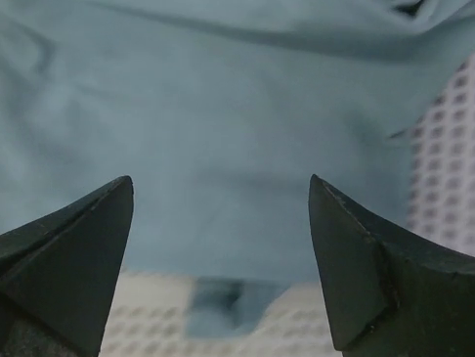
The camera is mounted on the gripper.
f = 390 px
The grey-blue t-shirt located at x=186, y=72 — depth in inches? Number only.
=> 10.0
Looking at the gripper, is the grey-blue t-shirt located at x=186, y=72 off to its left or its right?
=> left
